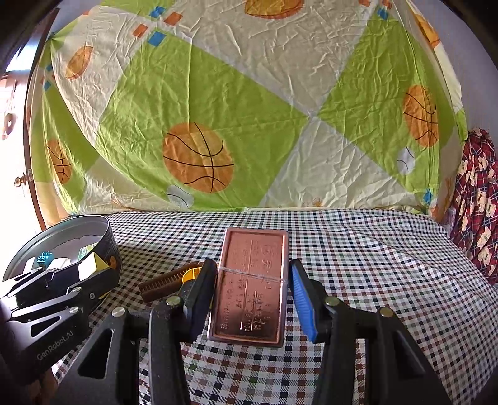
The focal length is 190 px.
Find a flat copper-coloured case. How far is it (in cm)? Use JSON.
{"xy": [252, 287], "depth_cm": 10.3}
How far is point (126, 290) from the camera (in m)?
0.208
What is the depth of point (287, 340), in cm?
15.4
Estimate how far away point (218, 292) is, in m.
0.101
